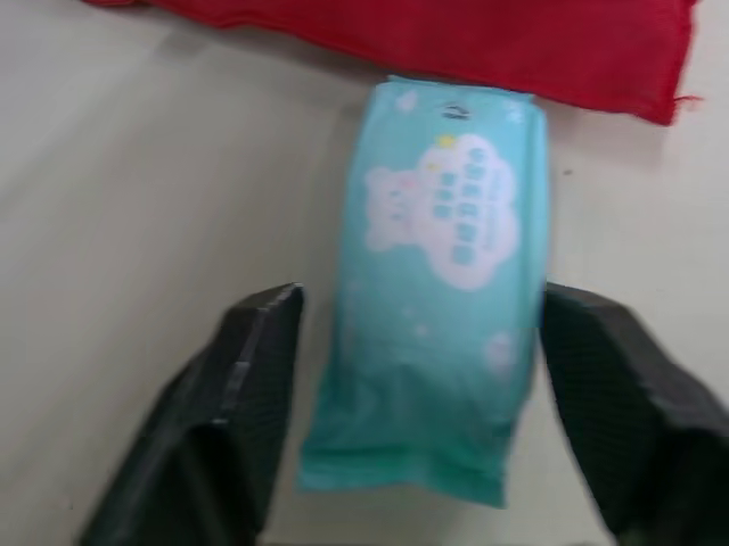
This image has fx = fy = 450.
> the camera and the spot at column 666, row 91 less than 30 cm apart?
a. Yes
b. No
a.
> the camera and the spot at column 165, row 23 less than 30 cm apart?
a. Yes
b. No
a.
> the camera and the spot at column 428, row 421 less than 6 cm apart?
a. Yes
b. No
b.
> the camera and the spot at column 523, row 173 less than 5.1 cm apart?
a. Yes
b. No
b.
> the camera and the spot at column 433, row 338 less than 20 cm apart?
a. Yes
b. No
a.
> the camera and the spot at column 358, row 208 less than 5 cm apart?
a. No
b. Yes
a.
